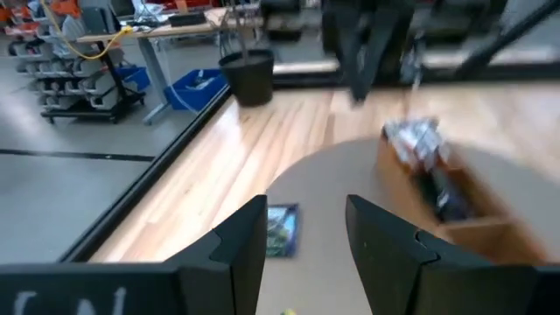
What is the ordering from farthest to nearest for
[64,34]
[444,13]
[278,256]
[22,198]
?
1. [64,34]
2. [22,198]
3. [278,256]
4. [444,13]

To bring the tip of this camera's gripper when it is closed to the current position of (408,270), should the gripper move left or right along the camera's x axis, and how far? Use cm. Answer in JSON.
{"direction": "right", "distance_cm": 1.9}

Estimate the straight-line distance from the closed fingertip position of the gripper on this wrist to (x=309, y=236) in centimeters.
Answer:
22.4

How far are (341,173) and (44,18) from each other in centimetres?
288.7

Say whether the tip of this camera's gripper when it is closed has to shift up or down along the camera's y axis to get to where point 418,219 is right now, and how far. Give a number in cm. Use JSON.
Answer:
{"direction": "down", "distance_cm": 4.0}

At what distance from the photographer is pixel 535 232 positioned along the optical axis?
0.29m

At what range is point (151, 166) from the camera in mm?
452

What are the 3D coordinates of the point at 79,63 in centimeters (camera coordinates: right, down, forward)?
(-170.2, -80.9, 234.6)

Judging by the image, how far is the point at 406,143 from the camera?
0.31 m

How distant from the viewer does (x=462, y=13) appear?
0.746 ft

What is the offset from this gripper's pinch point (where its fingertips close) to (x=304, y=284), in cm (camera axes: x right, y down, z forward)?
(1.1, 10.3, 16.6)

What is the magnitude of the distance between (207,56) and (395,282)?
3874mm

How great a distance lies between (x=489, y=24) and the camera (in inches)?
8.66

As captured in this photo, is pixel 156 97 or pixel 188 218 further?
pixel 156 97

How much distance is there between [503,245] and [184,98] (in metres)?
2.69

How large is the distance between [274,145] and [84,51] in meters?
2.58

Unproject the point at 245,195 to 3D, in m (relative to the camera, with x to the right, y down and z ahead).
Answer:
(-0.051, 0.049, 0.395)

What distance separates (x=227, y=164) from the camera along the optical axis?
1.507 ft

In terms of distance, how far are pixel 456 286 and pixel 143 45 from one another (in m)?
2.89

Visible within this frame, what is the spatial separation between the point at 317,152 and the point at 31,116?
387.5 centimetres

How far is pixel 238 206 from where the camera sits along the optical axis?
379 mm

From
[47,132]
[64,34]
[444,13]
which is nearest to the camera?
[444,13]

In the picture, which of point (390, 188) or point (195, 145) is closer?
point (390, 188)

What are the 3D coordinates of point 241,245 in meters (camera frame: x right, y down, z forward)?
(-0.010, 0.020, 0.066)

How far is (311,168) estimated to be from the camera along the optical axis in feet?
1.38

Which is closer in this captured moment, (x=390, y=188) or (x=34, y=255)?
(x=390, y=188)

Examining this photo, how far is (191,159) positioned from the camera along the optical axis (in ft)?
1.59
